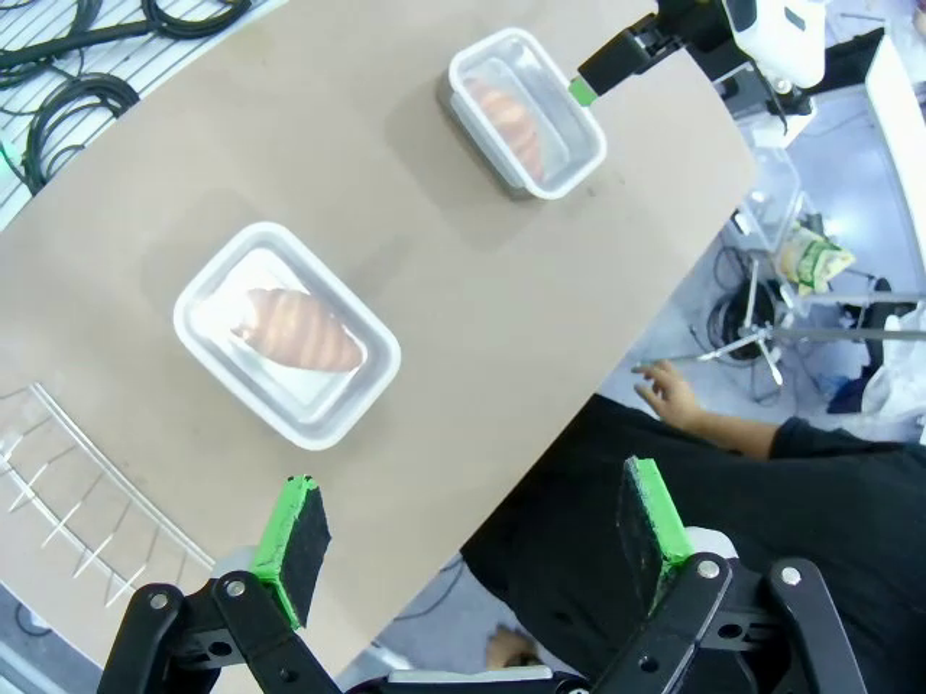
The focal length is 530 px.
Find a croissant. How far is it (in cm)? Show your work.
Location: (291, 328)
Endpoints: (289, 366), (315, 300)
Span in the image = sqrt((315 - 289)^2 + (366 - 300)^2) = 71 px
Actual span: about 6.6 cm
Distance = focal length * actual span / span in the image = 530 * 6.6 / 71 = 49.3 cm
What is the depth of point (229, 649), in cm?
8.7
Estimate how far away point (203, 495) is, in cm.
46.4
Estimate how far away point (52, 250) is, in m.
0.390
